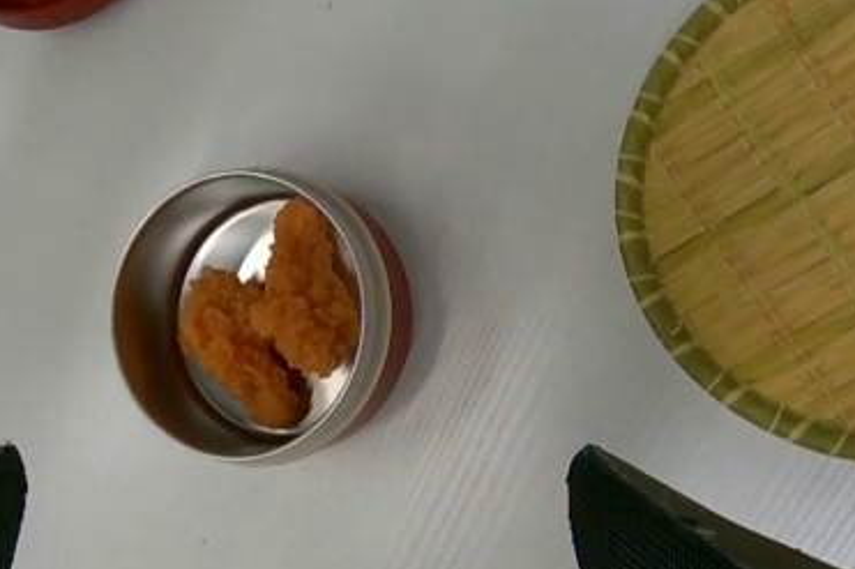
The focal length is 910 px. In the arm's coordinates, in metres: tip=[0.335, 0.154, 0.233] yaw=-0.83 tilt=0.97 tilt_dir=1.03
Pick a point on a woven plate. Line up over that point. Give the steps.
Woven plate: at (833, 183)
Spot straight below the gripper: (512, 410)
Offset right in the picture ≈ 0.110 m
Offset up in the picture ≈ 0.080 m
Picture right, in the arm's axes = (cos(yaw), sin(yaw)) = (cos(-0.83), sin(-0.83)) = (0.675, -0.738)
Picture up, in the arm's axes = (-sin(yaw), cos(yaw)) = (0.738, 0.675)
Move = offset right · picture right + offset up · picture up = 0.110 · (0.675, -0.738) + 0.080 · (0.738, 0.675) = (0.133, -0.027) m
Goal = tip + move = (0.335, 0.154) + (0.133, -0.027) = (0.468, 0.127) m
Distance to move = √(0.133² + (-0.027)²) = 0.136 m
Already lined up (within 0.02 m)? 0.136 ≥ 0.02, so no
